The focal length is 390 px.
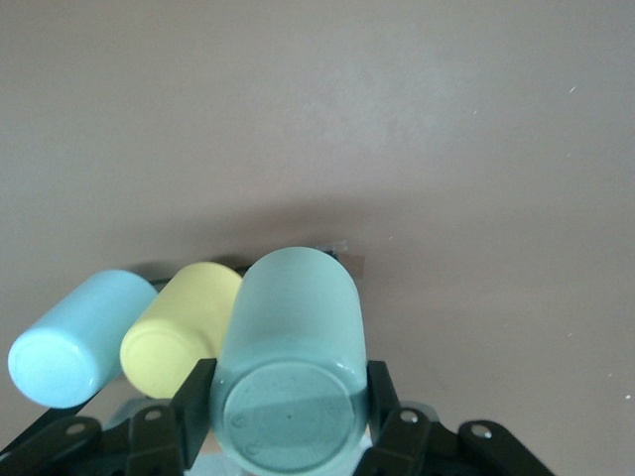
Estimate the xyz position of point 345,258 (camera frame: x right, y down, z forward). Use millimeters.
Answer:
(25, 19, 382)

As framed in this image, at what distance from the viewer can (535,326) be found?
15.40 inches

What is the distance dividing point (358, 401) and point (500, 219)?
0.973 feet

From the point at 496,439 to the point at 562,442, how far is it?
0.422 m

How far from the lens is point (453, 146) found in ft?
1.169

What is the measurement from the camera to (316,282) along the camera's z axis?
176 mm

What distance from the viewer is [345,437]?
5.23 inches

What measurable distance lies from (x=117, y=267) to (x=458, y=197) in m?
0.347

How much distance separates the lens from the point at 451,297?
387 mm

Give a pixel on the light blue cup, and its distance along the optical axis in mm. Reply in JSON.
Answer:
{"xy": [74, 340], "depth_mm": 242}

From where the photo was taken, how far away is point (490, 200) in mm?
366

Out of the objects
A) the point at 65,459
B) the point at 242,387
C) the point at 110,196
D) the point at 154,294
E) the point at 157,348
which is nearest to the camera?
the point at 65,459

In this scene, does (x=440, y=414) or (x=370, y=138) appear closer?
(x=370, y=138)

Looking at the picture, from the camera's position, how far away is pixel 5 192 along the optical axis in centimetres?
37.6

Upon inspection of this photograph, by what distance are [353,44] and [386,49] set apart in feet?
0.097

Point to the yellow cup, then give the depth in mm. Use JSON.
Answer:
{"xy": [185, 331], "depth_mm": 231}

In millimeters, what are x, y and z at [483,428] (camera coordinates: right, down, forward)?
(45, 52, 104)

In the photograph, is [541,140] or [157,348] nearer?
[157,348]

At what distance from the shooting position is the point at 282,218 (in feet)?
1.227
